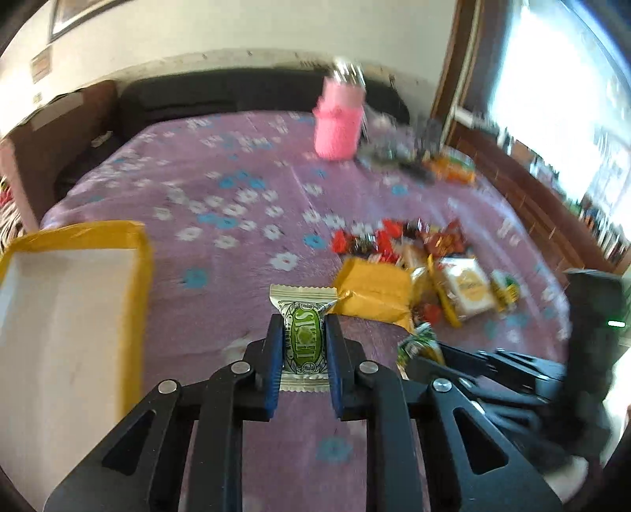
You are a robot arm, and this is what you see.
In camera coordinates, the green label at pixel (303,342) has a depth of 10.3 cm.
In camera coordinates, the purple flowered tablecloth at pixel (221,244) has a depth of 23.9 cm.
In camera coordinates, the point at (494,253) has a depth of 28.8 cm.
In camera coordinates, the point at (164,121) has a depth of 110.3 cm.
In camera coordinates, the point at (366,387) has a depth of 7.0 cm.
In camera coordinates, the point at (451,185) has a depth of 42.2 cm.
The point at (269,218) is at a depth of 27.4 cm.
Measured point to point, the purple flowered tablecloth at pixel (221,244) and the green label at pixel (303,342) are 16.7 cm apart.
